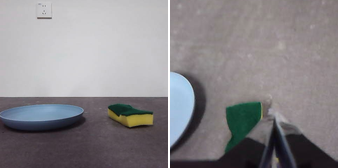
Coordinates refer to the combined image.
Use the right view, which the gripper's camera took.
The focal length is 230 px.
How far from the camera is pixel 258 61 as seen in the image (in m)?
0.50

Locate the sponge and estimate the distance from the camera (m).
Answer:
[241,121], 0.400 m

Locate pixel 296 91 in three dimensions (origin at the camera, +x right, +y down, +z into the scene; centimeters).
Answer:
(8.3, 1.5, 43.7)

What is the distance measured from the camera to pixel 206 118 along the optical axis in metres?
0.46

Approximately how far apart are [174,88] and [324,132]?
0.33 m

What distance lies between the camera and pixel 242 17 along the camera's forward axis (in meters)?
0.59

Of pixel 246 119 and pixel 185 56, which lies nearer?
pixel 246 119

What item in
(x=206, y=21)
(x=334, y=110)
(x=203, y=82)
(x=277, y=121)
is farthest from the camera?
(x=206, y=21)

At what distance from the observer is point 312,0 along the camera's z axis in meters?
0.55

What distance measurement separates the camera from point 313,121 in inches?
15.70

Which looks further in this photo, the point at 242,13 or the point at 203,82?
the point at 242,13

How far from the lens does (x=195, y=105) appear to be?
0.46 metres

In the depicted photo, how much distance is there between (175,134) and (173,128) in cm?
1.3

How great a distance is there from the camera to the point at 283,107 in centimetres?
42.9

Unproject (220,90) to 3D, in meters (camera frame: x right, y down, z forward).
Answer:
(-0.071, 0.014, 0.491)

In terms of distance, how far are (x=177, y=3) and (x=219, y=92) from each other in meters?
0.37

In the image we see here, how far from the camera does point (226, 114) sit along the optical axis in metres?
0.42

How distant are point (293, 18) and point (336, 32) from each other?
0.362 feet
